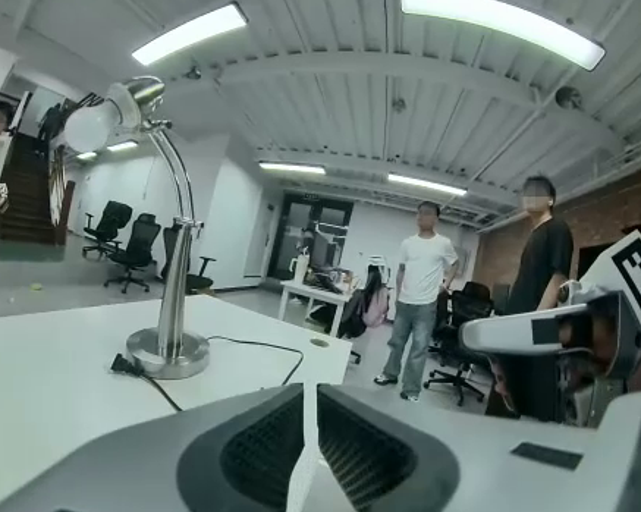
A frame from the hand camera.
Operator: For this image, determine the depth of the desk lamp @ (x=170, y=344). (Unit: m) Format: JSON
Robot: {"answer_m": 0.32}
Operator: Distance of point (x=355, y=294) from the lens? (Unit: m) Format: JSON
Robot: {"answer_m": 2.05}
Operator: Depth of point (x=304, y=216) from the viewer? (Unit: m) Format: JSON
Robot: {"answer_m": 4.95}
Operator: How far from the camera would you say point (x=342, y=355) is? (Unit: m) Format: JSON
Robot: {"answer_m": 0.56}
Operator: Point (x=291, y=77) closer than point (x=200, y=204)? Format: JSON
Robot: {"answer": true}
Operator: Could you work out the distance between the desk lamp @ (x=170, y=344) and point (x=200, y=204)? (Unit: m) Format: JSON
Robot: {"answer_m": 3.51}
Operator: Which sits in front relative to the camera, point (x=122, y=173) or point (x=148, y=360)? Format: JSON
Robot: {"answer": "point (x=148, y=360)"}
